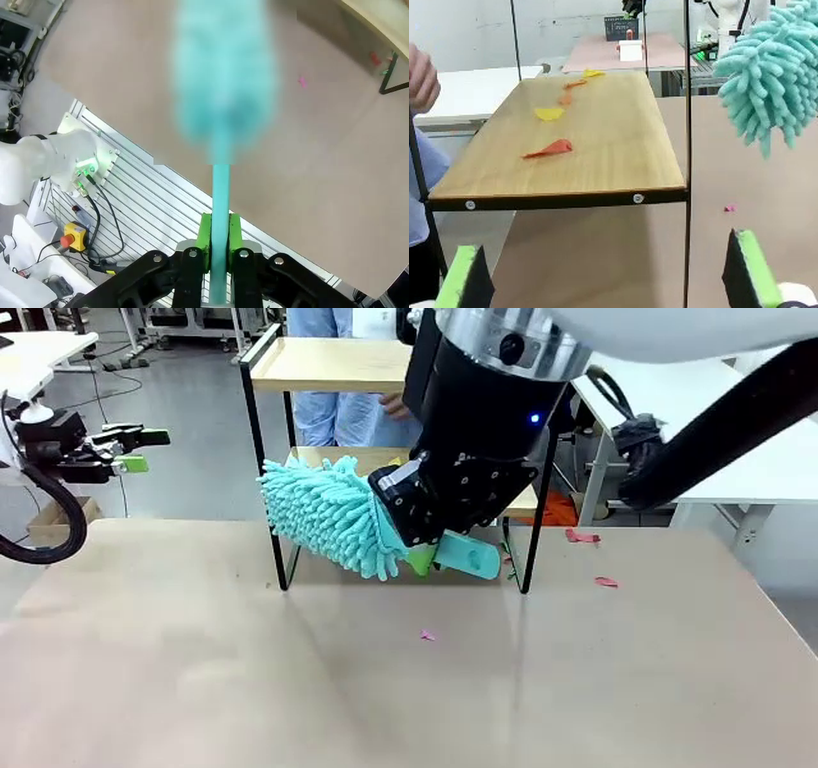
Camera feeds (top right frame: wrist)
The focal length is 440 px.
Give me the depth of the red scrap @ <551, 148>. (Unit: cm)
Estimated at 40.4 cm.
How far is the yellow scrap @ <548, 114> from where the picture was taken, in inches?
About 19.7 in from the camera.
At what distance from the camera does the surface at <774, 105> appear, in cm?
It's roughly 33.0 cm from the lens.
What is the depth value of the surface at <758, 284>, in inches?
Looks like 4.4 in.
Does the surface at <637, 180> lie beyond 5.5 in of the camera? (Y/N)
Y
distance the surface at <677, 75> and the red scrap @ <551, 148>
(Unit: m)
Roughly 1.649 m in a straight line.
